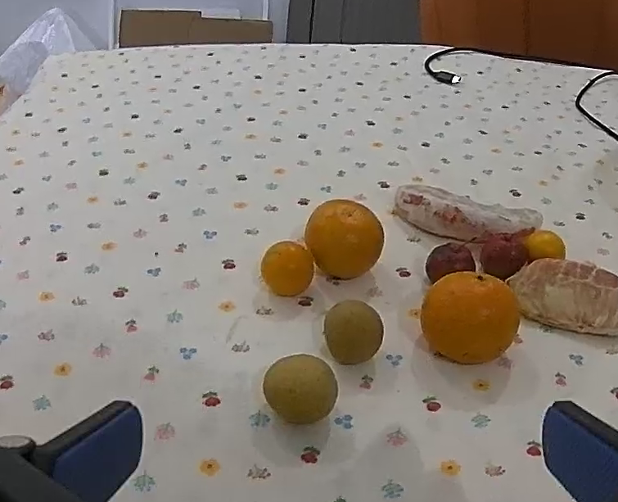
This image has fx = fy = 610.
<question>Range to the big orange located at [469, 315]? In inches, please. Digits only.</question>
<answer>9.8</answer>
<question>what depth is pixel [445, 223] at
In inches, please. Digits only.</question>
<answer>13.2</answer>
<question>Given pixel [393, 79] and the small red fruits located at [502, 257], return the one closer to the camera.</question>
<answer>small red fruits located at [502, 257]</answer>
<question>Pixel [575, 194] is how far from the camera? In inches, please. Digits only.</question>
<answer>15.5</answer>
<question>Give me the difference in range between pixel [347, 124] and pixel [214, 257], the first being farther. In inches, please. Digits only.</question>
<answer>5.5</answer>
<question>What's the camera's distance to pixel [327, 385]? In inches, please. Digits only.</question>
<answer>8.9</answer>
<question>Distance of the big orange located at [469, 315] relative to pixel [276, 248]? In inches, please. Digits only.</question>
<answer>3.8</answer>
